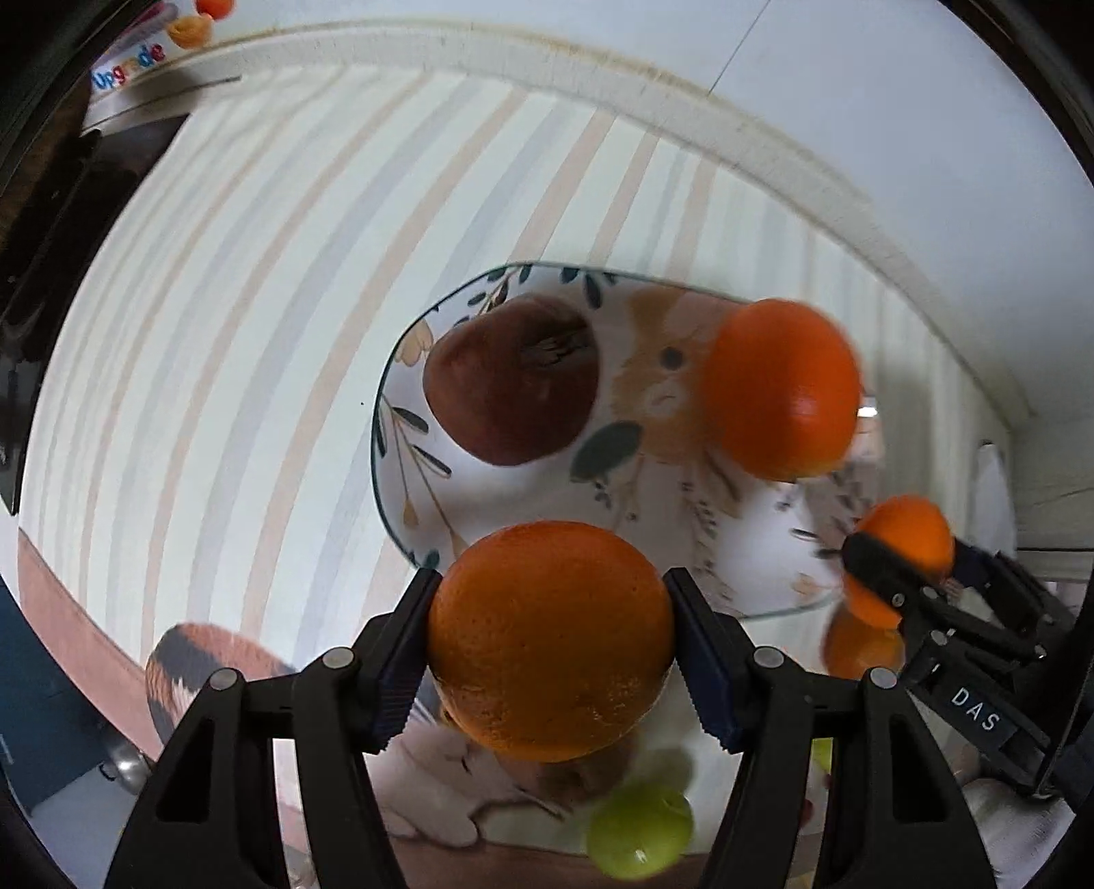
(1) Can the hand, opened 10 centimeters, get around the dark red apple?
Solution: yes
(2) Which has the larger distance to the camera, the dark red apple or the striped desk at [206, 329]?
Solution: striped desk
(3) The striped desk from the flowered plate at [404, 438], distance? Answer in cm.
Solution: 15.1
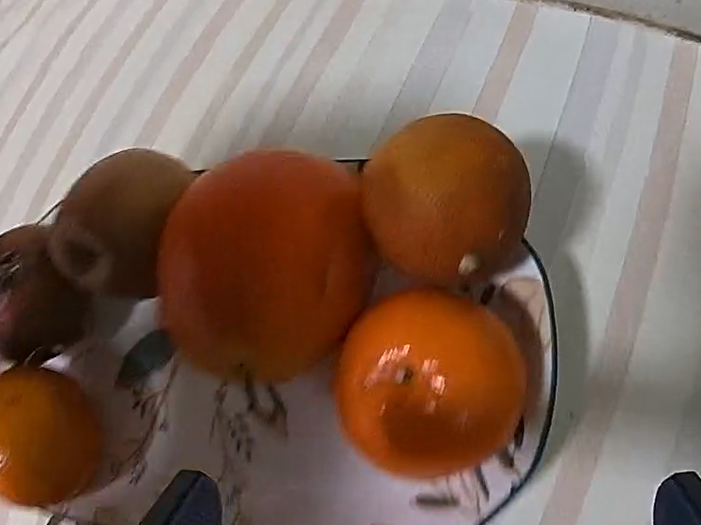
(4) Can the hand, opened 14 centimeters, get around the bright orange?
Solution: yes
